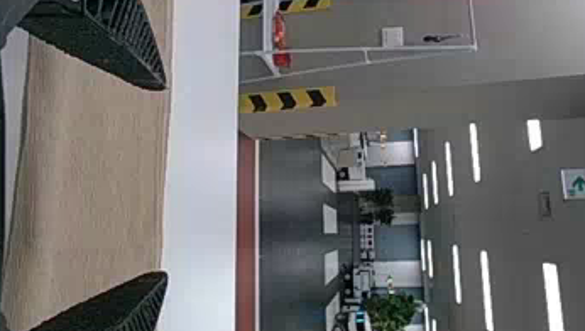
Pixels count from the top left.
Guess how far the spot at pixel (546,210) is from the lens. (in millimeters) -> Roughly 3432 millimeters.
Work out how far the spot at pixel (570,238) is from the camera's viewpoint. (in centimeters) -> That's 305.7 centimeters.
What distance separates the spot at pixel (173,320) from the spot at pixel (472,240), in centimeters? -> About 702.5 centimeters.
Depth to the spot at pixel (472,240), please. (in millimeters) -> Around 6448 millimeters.
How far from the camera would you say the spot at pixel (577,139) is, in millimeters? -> The depth is 2917 millimeters.
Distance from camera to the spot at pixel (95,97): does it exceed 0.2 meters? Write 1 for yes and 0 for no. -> 1
